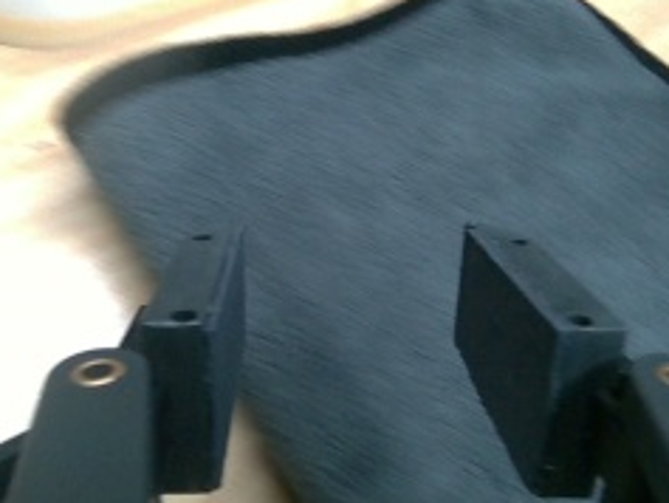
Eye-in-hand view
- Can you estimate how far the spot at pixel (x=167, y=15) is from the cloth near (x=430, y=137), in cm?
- It comes to 9.2 cm.
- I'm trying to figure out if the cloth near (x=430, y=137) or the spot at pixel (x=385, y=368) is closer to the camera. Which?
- The spot at pixel (x=385, y=368), it seems.
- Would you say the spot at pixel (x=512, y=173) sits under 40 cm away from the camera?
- Yep.
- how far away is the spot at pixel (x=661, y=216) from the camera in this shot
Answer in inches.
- 7.4 in or so.
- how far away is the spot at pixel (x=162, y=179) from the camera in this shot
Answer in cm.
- That's 13.9 cm.
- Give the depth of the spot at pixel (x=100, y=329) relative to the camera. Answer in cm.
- Estimated at 13.1 cm.
